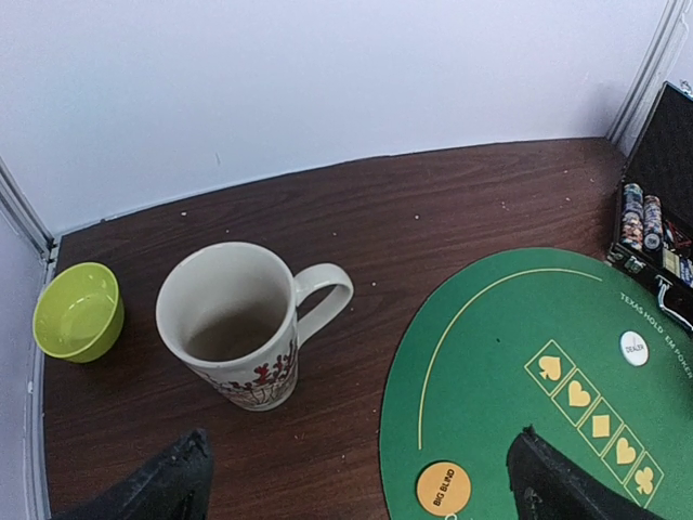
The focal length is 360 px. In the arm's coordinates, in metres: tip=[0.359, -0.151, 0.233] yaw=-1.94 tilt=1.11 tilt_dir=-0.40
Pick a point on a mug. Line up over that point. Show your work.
Mug: pixel (230, 300)
Where the gripper would land: (343, 497)
Offset right in the picture: about -0.095 m
Offset up in the picture: about 0.134 m
Picture right, in the arm's axes = (cos(yaw), sin(yaw)) = (cos(-1.94), sin(-1.94)) = (-0.361, -0.933)
Picture up, in the arm's axes = (-sin(yaw), cos(yaw)) = (0.933, -0.361)
Move = offset right * picture right + offset up * picture up = -0.095 * (-0.361, -0.933) + 0.134 * (0.933, -0.361) = (0.159, 0.040) m
New position = tip + move = (0.359, -0.151) + (0.159, 0.040) = (0.518, -0.111) m
Length of the move = sqrt(0.159^2 + 0.040^2) = 0.164 m
Lined up before the move (within 0.02 m)? 0.164 >= 0.02, so no
